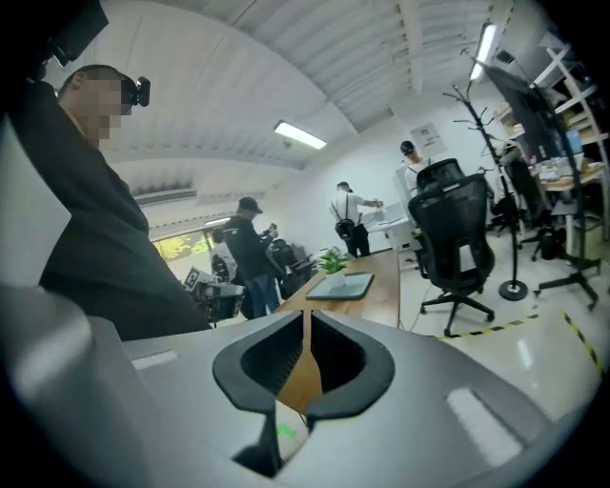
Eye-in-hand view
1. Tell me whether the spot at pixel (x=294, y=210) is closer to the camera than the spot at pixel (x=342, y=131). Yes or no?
No.
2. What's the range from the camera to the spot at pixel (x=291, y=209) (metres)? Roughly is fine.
About 4.3 m.
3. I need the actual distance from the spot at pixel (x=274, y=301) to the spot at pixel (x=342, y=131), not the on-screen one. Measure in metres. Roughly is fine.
Looks like 3.5 m.
